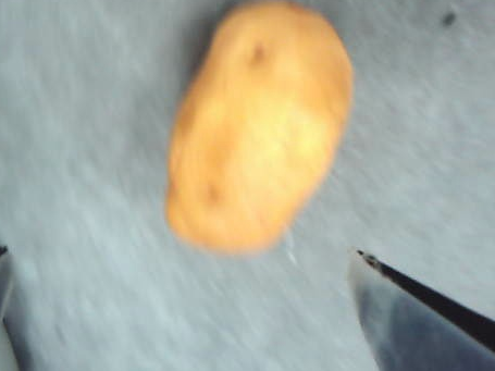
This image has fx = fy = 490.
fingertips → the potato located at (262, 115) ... 0.056m.
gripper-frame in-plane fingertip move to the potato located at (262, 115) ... Right 0.024m, up 0.030m.
